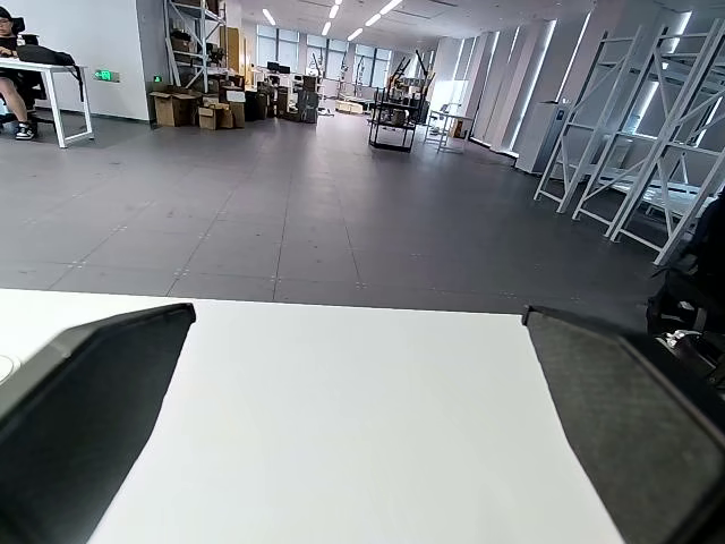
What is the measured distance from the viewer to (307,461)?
28.9cm

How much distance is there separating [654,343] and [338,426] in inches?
11.56

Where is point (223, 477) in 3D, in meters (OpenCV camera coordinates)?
(-0.108, 0.144, 0.266)

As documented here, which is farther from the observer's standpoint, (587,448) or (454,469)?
(454,469)

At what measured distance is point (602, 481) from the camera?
0.219 feet

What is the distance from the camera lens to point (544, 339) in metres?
0.09

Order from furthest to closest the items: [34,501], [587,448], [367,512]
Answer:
1. [367,512]
2. [587,448]
3. [34,501]

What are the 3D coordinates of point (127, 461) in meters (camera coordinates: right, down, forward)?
(-0.051, 0.037, 0.074)

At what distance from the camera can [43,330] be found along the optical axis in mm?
354

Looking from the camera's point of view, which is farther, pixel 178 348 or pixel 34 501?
pixel 178 348

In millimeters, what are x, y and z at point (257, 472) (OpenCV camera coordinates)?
(-85, 144, 274)

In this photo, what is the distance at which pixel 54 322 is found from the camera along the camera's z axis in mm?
366

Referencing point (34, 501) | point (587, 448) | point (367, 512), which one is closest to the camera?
point (34, 501)

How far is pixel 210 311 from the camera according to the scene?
1.400 feet

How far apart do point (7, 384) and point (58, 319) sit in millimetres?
423

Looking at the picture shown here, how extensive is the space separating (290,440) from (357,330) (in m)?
0.17

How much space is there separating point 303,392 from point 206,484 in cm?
11.3

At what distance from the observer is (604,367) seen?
0.219 feet

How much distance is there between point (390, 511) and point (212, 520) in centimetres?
12.9

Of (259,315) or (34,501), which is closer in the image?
(34,501)

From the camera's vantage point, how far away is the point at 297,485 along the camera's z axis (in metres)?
0.27

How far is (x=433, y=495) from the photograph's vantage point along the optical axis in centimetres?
28.3

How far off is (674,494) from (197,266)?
1673mm
